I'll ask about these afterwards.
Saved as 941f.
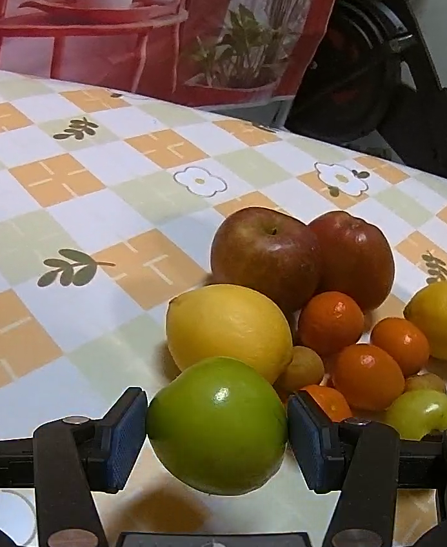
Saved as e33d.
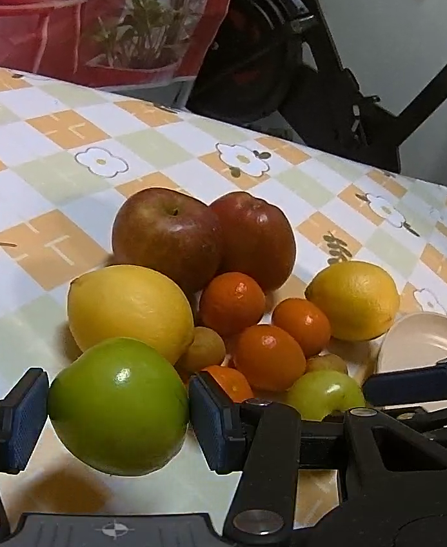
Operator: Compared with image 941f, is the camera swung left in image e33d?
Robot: No.
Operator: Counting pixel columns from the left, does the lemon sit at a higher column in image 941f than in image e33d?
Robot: Yes.
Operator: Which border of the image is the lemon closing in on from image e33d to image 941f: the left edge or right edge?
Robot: Right edge.
